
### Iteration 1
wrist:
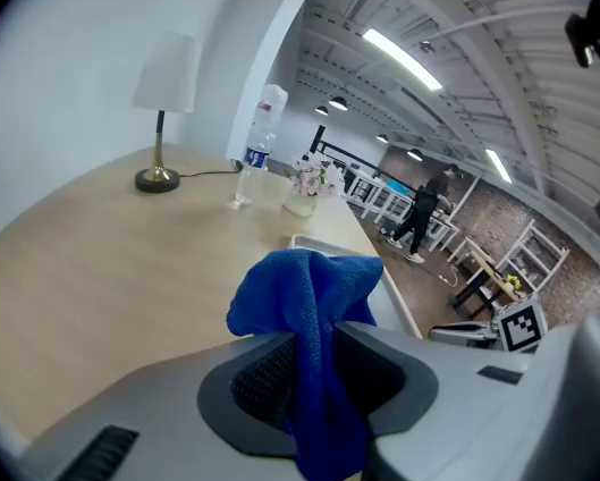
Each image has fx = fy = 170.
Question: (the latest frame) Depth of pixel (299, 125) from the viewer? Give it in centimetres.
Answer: The depth is 452.6 cm.

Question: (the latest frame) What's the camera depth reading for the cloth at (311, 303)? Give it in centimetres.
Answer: Close to 10.2 cm.


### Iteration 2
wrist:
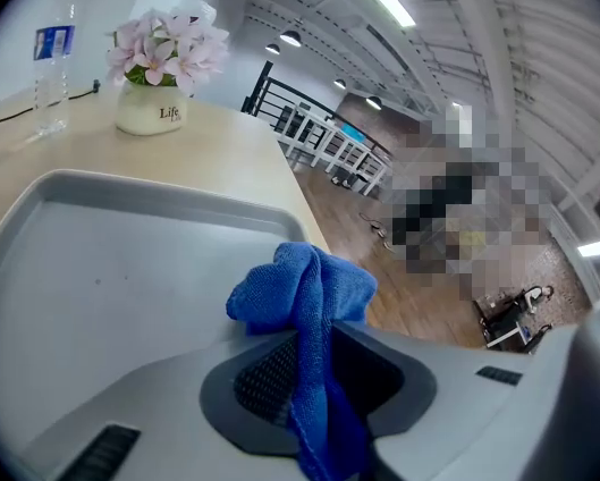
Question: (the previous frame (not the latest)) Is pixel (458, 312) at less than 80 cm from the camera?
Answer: Nope


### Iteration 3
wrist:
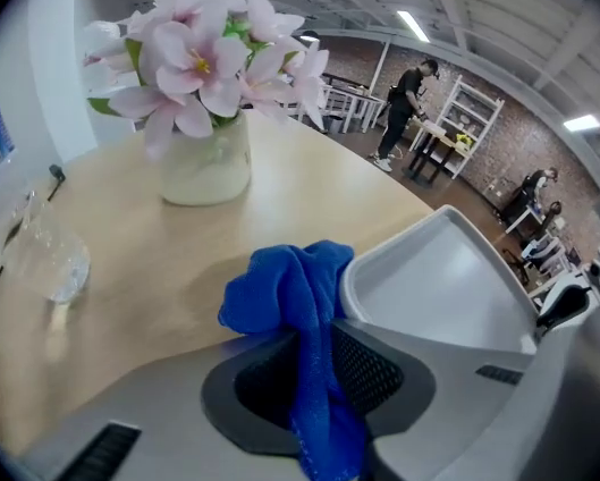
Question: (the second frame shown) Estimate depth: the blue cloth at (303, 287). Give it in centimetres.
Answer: The camera is 10.6 cm from the blue cloth at (303, 287).

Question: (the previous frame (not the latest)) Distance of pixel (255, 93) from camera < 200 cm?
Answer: Nope

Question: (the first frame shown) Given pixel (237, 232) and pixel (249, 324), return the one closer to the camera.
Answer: Pixel (249, 324) is closer to the camera.

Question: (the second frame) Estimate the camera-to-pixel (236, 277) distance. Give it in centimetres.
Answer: The camera is 12.5 cm from pixel (236, 277).

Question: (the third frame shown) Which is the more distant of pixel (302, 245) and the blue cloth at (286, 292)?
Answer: Pixel (302, 245) is deeper.

